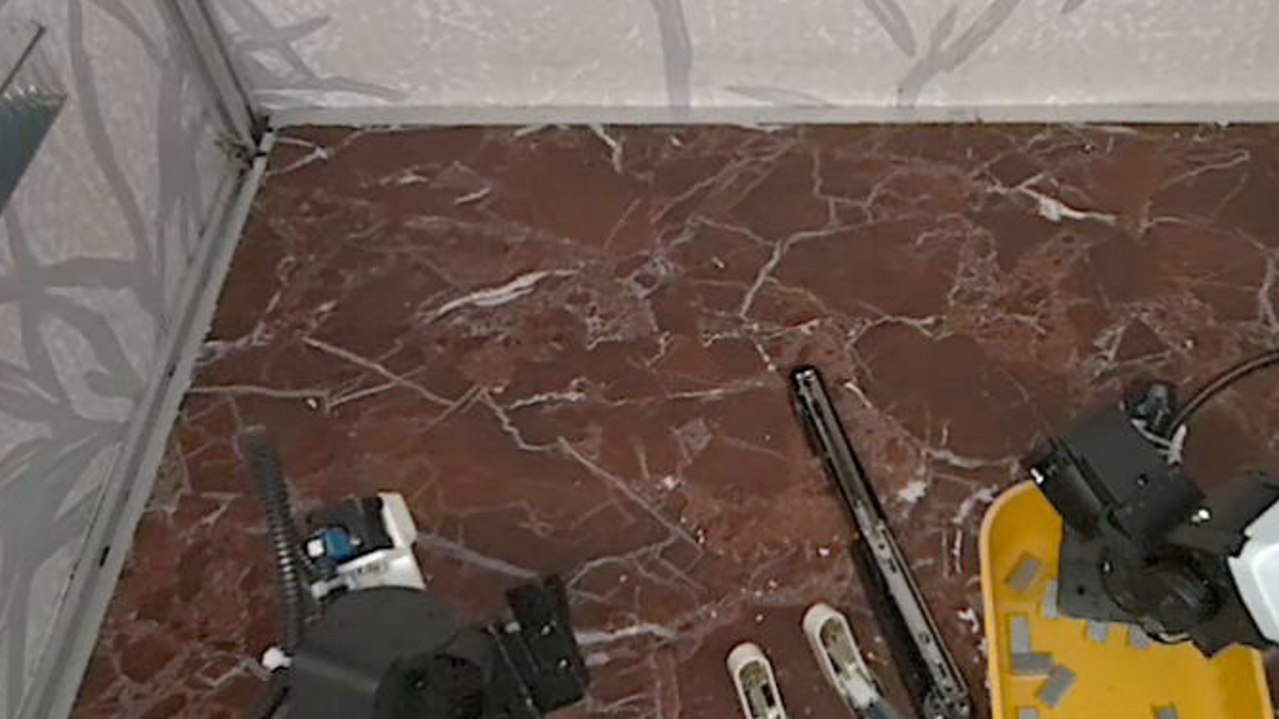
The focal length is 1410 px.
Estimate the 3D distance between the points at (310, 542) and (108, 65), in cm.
58.3
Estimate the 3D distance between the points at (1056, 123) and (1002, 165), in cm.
7.2
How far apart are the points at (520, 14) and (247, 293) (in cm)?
31.7
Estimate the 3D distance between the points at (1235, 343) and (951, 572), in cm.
30.2
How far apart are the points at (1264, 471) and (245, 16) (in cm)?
90.8
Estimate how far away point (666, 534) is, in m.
0.986
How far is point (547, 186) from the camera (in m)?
1.199
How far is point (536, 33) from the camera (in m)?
1.218
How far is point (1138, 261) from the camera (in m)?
1.146
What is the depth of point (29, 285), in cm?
98.3
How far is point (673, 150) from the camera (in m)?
1.225
